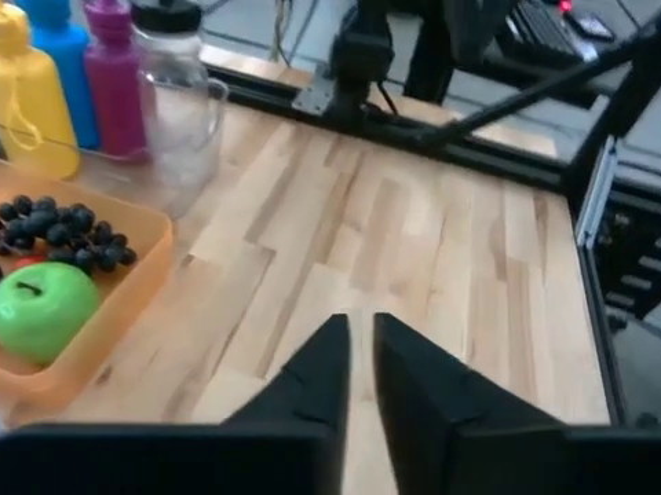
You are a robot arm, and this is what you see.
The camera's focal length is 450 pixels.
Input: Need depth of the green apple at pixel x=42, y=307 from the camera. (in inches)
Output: ~13.2in
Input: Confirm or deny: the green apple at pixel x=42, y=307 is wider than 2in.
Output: yes
